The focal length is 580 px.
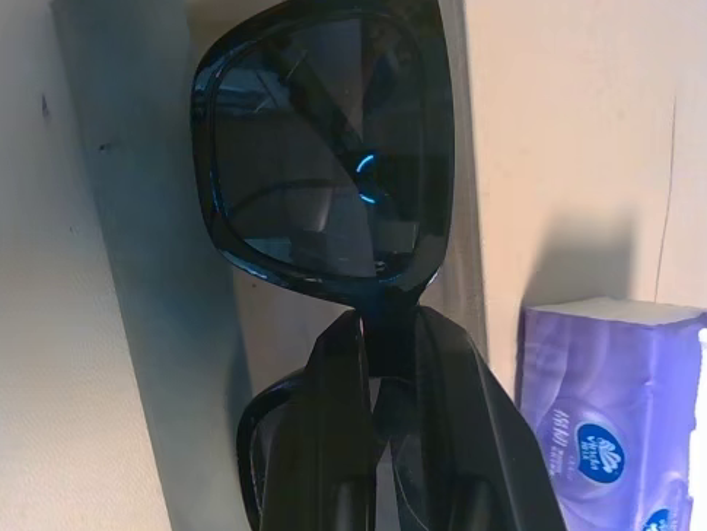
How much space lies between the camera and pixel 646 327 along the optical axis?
0.24 m

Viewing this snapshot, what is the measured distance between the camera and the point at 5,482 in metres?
0.14

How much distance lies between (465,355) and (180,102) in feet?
0.29

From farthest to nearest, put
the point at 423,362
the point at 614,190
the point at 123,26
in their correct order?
the point at 614,190 > the point at 123,26 > the point at 423,362

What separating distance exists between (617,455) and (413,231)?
182mm

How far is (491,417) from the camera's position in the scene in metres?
0.09

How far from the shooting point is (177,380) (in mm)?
147

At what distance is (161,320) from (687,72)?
393 millimetres

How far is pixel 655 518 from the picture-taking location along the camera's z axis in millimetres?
242

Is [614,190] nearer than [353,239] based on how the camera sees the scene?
No

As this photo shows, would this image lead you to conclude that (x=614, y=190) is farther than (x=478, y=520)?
Yes

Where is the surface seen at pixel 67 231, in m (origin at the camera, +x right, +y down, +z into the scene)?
(-0.074, -0.009, 0.147)

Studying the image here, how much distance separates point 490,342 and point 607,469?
0.07 m

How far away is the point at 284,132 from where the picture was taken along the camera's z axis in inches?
4.67

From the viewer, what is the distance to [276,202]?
12.1cm

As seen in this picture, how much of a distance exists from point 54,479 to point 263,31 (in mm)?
124

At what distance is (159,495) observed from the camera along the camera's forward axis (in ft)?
0.55

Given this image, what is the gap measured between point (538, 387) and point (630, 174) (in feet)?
0.51

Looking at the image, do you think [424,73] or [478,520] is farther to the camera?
[424,73]

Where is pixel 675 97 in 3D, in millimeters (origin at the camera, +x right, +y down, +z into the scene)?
(209, -109, 381)

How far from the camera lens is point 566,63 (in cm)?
29.0

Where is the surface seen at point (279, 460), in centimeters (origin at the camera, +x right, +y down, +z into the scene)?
(-1.1, 3.0, 8.6)

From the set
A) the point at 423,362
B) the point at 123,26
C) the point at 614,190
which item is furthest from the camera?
the point at 614,190
